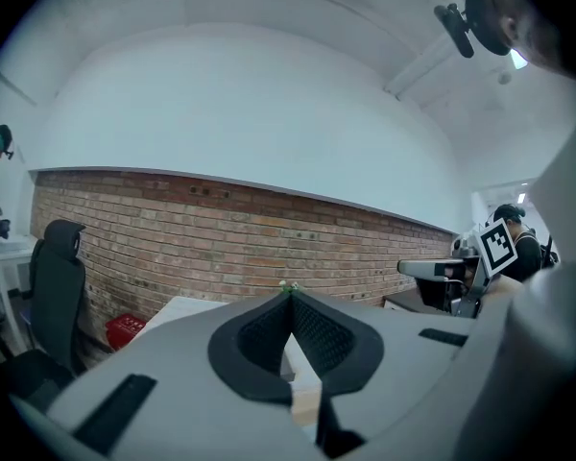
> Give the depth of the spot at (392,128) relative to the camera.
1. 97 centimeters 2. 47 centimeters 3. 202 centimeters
1
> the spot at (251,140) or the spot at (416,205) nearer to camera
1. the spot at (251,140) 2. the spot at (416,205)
1
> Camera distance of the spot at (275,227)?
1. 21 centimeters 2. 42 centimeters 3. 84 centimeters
3
